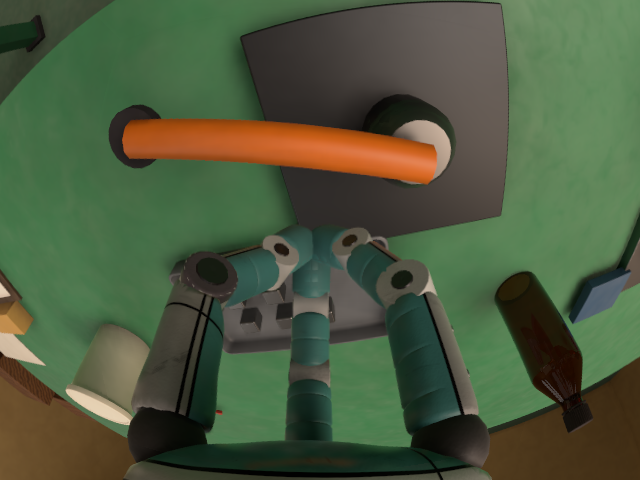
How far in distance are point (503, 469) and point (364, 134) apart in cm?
633.6

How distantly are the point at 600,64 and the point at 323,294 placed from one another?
329 mm

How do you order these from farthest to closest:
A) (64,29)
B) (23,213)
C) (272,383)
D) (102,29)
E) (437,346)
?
(64,29) > (272,383) > (23,213) > (102,29) > (437,346)

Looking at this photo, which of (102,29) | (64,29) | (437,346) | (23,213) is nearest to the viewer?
(437,346)

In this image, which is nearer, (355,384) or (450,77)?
(450,77)

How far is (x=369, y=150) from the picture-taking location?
0.13m

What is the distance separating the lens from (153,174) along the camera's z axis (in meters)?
0.23

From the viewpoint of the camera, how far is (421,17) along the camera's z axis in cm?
14.2

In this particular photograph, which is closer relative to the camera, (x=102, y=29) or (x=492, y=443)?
(x=102, y=29)

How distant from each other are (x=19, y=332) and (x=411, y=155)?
0.74 m

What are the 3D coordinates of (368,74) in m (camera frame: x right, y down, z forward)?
(0.031, -0.106, 0.168)

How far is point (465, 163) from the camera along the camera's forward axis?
0.20 m

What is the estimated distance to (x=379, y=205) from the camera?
0.744 ft

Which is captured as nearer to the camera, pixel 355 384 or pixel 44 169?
pixel 44 169

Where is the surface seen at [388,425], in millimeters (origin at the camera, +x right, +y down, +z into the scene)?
(171, 464, 625)

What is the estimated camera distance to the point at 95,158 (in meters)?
0.22

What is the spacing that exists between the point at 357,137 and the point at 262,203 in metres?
0.14

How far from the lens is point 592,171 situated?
22.2cm

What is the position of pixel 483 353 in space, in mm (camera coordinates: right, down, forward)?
(277, 192, 423)

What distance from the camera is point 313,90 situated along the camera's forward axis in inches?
6.87

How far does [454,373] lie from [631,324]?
935 millimetres

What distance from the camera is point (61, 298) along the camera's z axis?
34.5 centimetres

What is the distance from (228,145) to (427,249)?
224 millimetres
